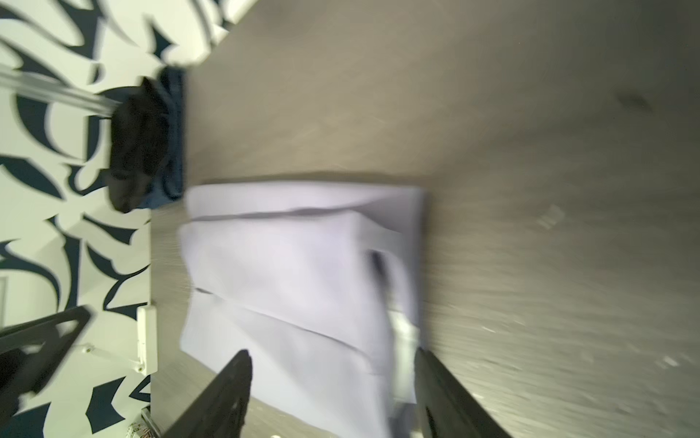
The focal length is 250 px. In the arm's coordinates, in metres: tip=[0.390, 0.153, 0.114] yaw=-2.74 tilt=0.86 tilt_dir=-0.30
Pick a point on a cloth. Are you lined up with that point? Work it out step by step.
Cloth: pixel (300, 254)
Where the gripper would land, going straight down: (437, 305)
Error right in the picture: about -0.119 m
Error up in the picture: about 0.027 m
Picture right, in the arm's axes = (cos(yaw), sin(yaw)) = (cos(-2.74), sin(-2.74)) = (-0.920, -0.391)
Picture up, in the arm's axes = (-sin(yaw), cos(yaw)) = (0.391, -0.920)
Move = error right * picture right + error up * picture up = -0.119 * (-0.920, -0.391) + 0.027 * (0.391, -0.920) = (0.120, 0.022) m
Target = tip + move = (0.390, 0.153) + (0.120, 0.022) = (0.510, 0.175) m
Length of the move = sqrt(0.120^2 + 0.022^2) = 0.122 m
Lined up (within 0.02 m)? 0.122 >= 0.02, so no
